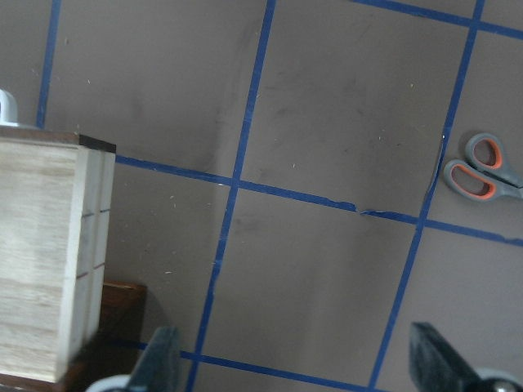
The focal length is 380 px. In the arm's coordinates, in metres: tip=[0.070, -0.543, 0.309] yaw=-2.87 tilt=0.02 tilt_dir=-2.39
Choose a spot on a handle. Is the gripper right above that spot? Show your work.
Handle: at (500, 169)
Spot straight below the gripper: (270, 219)
Error right in the picture ≈ 0.284 m
Error up in the picture ≈ 0.057 m
Picture right, in the arm's axes = (cos(yaw), sin(yaw)) = (cos(-2.87), sin(-2.87)) = (-0.963, -0.268)
Picture up, in the arm's axes = (-sin(yaw), cos(yaw)) = (0.268, -0.963)
Move = error right * picture right + error up * picture up = 0.284 * (-0.963, -0.268) + 0.057 * (0.268, -0.963) = (-0.258, -0.131) m
New position = tip + move = (0.070, -0.543) + (-0.258, -0.131) = (-0.188, -0.674) m
Length of the move = sqrt((-0.258)^2 + (-0.131)^2) = 0.289 m
Lined up (within 0.02 m)? 0.289 >= 0.02, so no
